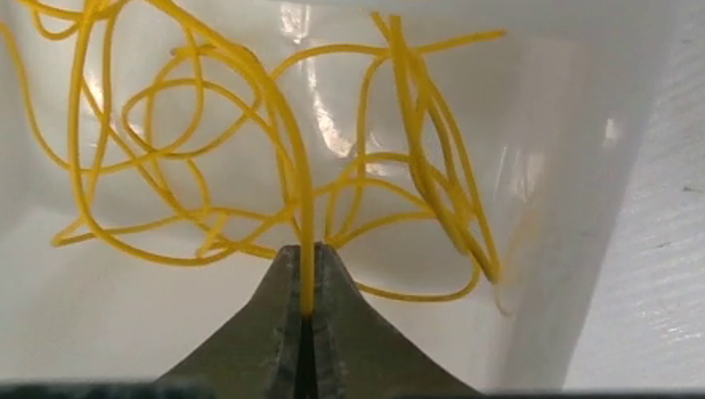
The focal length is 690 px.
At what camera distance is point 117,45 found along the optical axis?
0.184 m

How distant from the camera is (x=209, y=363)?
8.3 cm

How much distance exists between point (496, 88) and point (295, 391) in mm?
119

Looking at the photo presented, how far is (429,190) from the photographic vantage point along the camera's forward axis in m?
0.188

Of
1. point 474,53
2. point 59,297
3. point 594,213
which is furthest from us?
point 59,297

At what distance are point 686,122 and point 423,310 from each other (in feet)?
0.286

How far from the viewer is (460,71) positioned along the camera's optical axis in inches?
6.78

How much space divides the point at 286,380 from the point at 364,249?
0.124 metres

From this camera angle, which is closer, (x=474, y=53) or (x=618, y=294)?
(x=474, y=53)

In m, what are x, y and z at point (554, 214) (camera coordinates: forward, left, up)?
(0.102, -0.029, -0.002)

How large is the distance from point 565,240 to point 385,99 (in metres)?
0.086

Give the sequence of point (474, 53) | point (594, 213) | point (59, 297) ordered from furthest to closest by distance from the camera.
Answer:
point (59, 297) → point (474, 53) → point (594, 213)

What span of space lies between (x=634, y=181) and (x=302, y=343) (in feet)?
0.384

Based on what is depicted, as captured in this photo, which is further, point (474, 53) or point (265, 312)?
point (474, 53)

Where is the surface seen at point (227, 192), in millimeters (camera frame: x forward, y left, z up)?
(201, 38, 3)

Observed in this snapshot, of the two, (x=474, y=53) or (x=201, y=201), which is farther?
(x=201, y=201)

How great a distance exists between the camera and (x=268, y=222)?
0.663 feet

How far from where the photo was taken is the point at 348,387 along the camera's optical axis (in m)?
0.074

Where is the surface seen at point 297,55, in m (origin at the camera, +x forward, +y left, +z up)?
(0.177, 0.015, 0.038)

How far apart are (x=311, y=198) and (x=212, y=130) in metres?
0.034

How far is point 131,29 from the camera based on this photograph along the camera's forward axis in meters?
0.181

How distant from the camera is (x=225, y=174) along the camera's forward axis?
0.198 m

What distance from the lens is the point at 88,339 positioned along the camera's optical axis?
0.609 feet
